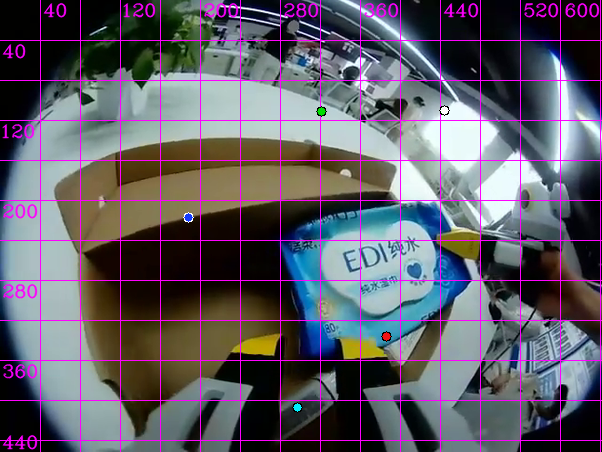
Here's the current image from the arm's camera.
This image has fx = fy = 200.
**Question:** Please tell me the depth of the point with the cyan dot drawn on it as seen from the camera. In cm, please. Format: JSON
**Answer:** {"estimate_cm": 11.3}

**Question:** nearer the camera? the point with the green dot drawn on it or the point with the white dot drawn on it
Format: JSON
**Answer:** {"estimate": "point with the green dot drawn on it"}

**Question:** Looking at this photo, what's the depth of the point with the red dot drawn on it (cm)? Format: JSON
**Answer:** {"estimate_cm": 13.1}

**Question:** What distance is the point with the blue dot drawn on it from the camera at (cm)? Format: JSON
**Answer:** {"estimate_cm": 9.2}

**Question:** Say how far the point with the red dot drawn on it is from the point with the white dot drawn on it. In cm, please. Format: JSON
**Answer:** {"estimate_cm": 555.2}

